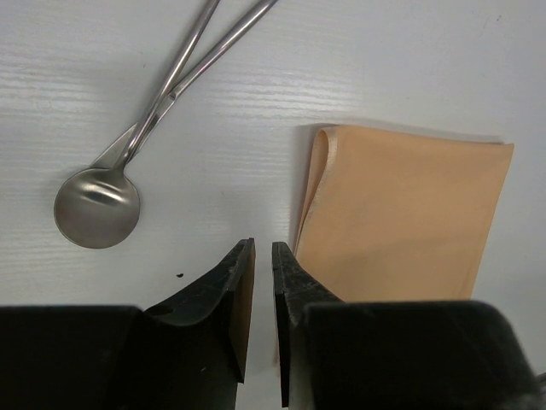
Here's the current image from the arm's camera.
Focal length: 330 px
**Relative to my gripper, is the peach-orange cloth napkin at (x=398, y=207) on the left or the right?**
right

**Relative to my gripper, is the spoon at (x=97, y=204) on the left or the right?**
left

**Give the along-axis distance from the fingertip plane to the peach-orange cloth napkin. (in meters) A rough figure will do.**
about 0.13 m

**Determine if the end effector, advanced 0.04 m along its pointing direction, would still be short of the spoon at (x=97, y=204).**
yes

